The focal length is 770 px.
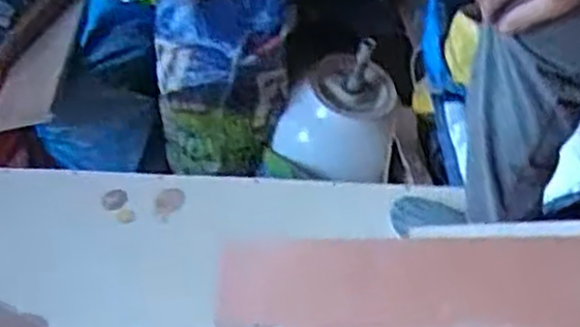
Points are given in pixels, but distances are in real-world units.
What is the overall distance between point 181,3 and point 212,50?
0.349 ft

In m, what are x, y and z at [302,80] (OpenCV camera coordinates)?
(0.030, -0.192, 1.836)

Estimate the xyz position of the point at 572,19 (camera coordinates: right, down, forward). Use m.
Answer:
(0.293, -0.148, 0.814)

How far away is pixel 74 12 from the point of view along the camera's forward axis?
1749 mm

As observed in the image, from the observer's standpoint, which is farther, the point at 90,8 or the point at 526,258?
the point at 90,8

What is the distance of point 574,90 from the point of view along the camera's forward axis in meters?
0.867

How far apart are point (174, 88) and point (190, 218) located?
0.419m

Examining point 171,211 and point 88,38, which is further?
point 88,38

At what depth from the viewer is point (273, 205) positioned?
129.8 centimetres

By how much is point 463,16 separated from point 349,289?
100.9 centimetres

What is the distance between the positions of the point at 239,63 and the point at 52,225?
19.45 inches

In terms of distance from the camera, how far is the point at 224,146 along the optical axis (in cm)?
170.4

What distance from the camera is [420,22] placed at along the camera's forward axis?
171.8 cm

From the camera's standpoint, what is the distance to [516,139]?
947 mm

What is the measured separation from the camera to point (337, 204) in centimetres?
126.6

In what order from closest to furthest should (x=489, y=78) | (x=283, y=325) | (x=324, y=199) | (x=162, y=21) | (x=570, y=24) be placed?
(x=283, y=325) < (x=570, y=24) < (x=489, y=78) < (x=324, y=199) < (x=162, y=21)

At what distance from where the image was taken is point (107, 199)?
4.356 feet

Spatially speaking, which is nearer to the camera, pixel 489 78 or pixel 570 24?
pixel 570 24

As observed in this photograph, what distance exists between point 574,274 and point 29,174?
3.266 feet

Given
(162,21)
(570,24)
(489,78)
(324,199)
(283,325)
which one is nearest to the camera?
(283,325)

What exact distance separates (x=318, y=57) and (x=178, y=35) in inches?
14.48

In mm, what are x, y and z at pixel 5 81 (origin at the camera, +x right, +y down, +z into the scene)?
(-601, -170, 1664)

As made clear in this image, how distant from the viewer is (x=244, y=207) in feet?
4.293
